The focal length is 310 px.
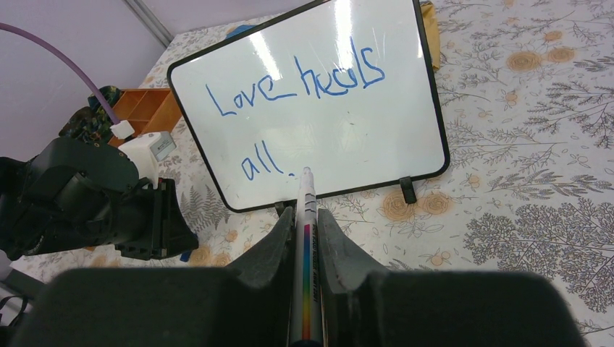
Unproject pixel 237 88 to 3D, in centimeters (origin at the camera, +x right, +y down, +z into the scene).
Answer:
(-8.5, -10.4, 36.6)

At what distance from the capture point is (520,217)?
32.2 centimetres

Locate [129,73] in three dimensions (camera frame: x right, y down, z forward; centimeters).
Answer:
(-49.4, -28.4, 84.8)

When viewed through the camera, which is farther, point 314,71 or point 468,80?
point 468,80

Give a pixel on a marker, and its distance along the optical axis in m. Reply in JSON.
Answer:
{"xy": [307, 191], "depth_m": 0.169}

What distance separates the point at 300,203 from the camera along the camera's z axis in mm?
159

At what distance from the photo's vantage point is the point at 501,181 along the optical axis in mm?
347

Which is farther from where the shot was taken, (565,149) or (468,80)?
(468,80)

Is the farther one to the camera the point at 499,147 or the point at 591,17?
the point at 591,17

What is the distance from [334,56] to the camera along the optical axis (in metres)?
0.323

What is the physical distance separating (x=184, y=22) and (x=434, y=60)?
2.354 feet

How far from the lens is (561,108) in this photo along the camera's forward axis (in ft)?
1.197

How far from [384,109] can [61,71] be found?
2.513 ft

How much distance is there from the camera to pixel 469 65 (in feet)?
1.472

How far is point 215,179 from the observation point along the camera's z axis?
1.414 ft

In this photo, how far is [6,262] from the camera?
645 mm

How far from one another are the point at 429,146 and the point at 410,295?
32.7 cm

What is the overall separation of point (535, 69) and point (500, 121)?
0.313 feet
